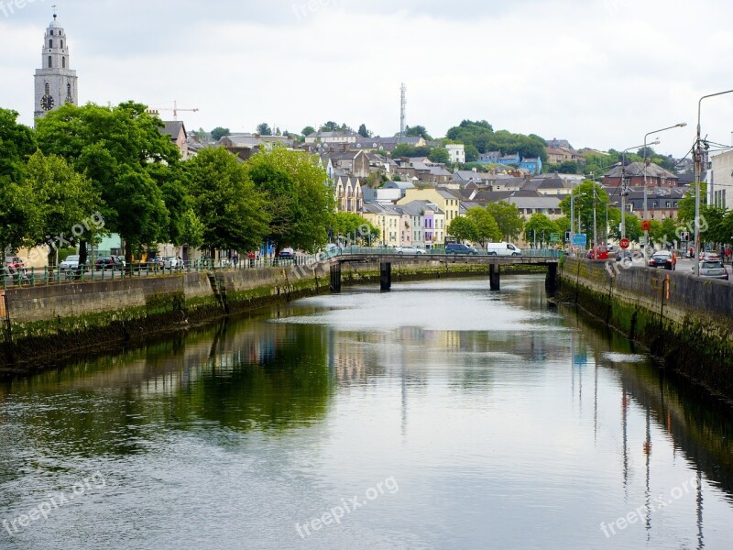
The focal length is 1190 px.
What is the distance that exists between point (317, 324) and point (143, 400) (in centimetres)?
3079

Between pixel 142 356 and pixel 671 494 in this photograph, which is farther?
pixel 142 356

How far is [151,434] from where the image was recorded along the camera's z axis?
115 feet

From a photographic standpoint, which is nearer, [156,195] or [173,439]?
[173,439]

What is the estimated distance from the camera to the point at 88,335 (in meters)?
55.4

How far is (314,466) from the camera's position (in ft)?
101

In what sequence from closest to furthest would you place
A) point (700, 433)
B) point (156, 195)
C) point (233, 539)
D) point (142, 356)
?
point (233, 539) < point (700, 433) < point (142, 356) < point (156, 195)

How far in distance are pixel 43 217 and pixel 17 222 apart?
251cm

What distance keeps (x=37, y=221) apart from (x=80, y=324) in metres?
5.06

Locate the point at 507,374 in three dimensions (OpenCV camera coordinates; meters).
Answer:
(5.71, 4.03, 48.16)

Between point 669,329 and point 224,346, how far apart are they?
2160 cm

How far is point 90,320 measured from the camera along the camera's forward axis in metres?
55.8

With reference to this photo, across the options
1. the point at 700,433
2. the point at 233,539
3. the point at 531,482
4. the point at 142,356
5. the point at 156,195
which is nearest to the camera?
the point at 233,539

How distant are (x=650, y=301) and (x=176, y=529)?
3798 centimetres

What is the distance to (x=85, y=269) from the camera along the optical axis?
202ft

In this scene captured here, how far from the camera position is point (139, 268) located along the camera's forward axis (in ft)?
220

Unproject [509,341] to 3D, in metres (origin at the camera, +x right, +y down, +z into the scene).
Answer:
(7.45, 3.45, 61.69)

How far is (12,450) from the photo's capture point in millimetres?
32469

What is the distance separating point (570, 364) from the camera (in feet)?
170

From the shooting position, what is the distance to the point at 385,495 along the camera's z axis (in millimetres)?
28156

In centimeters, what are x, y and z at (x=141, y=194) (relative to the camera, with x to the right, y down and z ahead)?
(-1266, -451, 6681)

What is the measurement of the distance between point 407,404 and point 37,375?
49.6 feet
